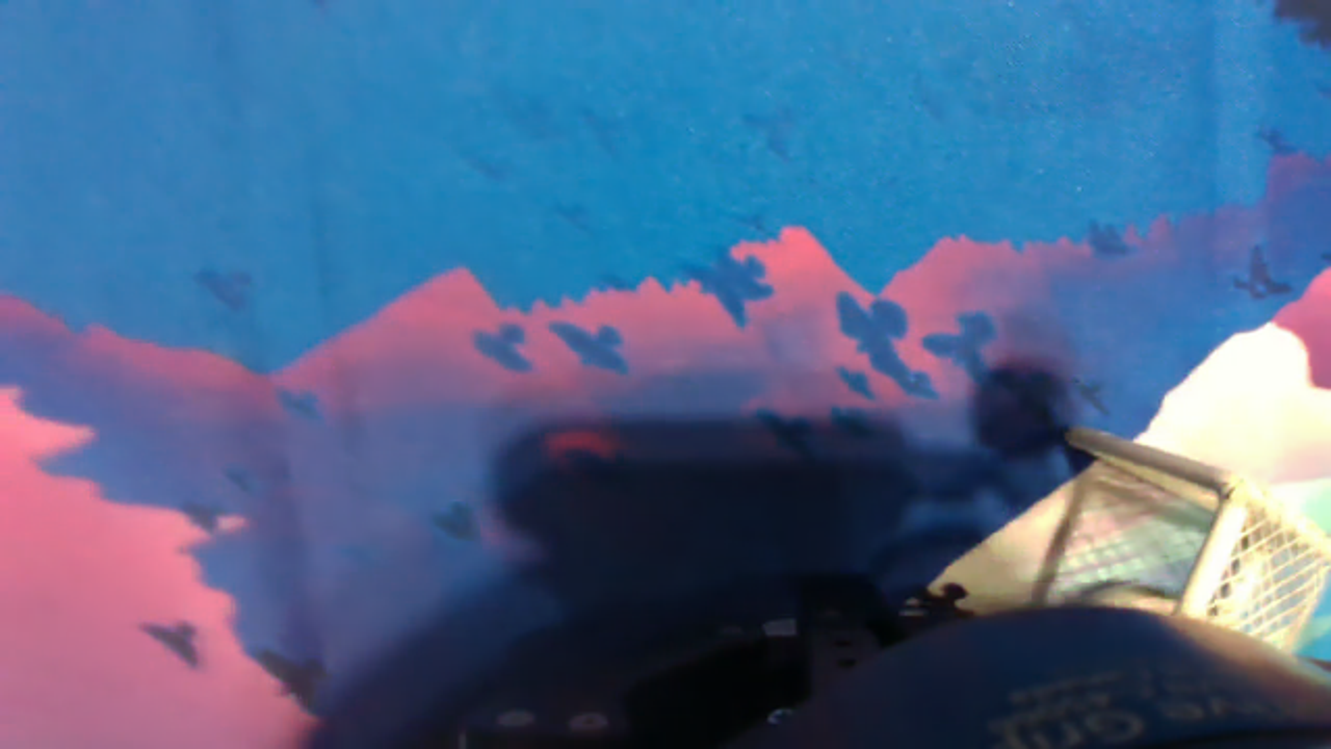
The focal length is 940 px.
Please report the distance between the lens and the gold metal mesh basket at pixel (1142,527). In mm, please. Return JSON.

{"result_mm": 240}

